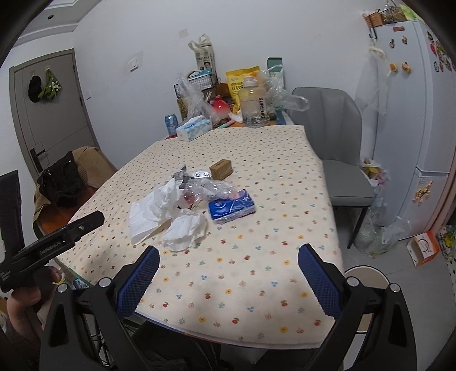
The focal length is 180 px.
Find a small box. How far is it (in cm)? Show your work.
Pixel: (222, 169)
Edge pixels: (211, 176), (231, 164)
Apparent span = √((231 - 211)² + (176 - 164)²) = 23 px
Physical span ≈ 5.2 cm
Distance from the camera = focal length × physical span / apparent span = 180 × 5.2 / 23 = 40.7 cm
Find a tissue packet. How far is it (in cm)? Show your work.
Pixel: (224, 210)
Edge pixels: (211, 215), (252, 199)
Apparent span = √((252 - 211)² + (215 - 199)²) = 44 px
Physical span ≈ 7.2 cm
Distance from the camera = focal length × physical span / apparent span = 180 × 7.2 / 44 = 29.5 cm
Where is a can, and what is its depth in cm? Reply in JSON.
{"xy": [171, 123], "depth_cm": 82.2}
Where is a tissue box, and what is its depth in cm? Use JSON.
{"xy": [197, 126], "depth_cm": 69.3}
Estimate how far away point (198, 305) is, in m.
0.177
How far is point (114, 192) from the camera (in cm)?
46.3
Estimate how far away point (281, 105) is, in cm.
67.9
